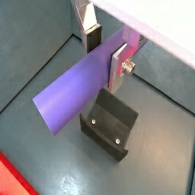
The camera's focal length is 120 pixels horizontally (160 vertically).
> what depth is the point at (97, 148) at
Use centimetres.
approx. 31.6 cm
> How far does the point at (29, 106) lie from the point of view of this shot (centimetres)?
approx. 35.1 cm
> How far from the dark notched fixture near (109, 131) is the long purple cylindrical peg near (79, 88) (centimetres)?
approx. 22.4 cm
